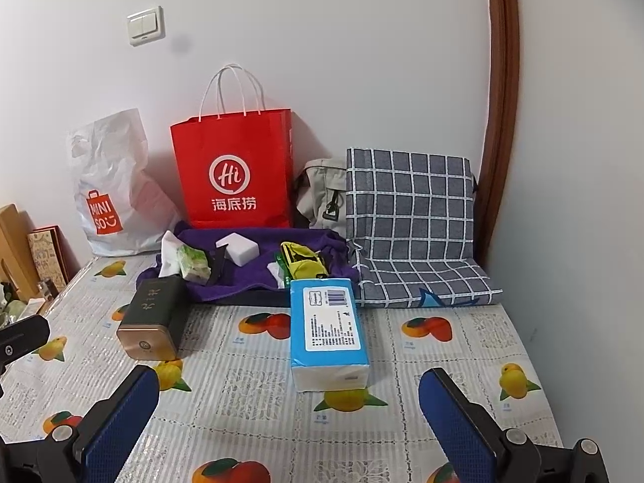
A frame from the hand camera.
Prompt: If a report wrongly lists one of the grey checked cushion @ <408, 203> or the blue-and-white box @ <328, 349> as the smaller, which one does it list?
Response: The grey checked cushion.

Prompt: If your backpack had only a little room left, which would be harder to squeeze in: the grey checked cushion @ <408, 203> or the blue-and-white box @ <328, 349>?
Response: The grey checked cushion.

